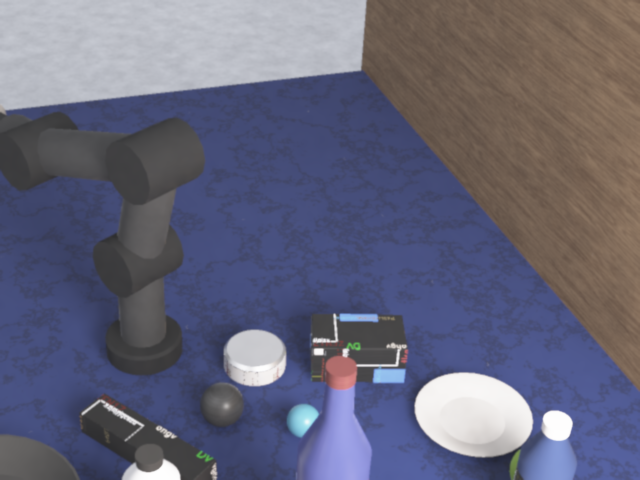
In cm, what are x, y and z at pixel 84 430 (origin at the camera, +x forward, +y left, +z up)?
(127.9, 29.9, -24.2)

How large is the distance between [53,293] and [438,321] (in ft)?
1.903

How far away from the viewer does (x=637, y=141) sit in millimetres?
1317

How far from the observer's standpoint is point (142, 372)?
4.497 ft

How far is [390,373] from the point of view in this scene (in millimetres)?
1381

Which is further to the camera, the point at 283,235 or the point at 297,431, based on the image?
the point at 283,235

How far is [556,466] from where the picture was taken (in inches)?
42.86

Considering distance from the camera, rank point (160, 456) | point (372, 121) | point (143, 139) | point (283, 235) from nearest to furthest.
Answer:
point (160, 456) < point (143, 139) < point (283, 235) < point (372, 121)

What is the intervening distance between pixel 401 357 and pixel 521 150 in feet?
1.444

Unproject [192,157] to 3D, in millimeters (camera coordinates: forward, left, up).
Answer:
(1195, 151, 98)

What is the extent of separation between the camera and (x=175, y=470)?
1114 millimetres

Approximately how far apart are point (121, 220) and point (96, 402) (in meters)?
0.235

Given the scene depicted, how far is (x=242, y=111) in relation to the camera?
202.0 centimetres

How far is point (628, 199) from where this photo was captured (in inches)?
53.38

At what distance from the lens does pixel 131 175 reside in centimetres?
117.3

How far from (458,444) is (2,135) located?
0.705 meters

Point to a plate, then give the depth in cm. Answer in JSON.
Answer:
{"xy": [473, 414], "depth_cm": 134.3}

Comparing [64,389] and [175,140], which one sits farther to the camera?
[64,389]

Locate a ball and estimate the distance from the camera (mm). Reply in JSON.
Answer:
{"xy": [221, 404], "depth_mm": 1273}
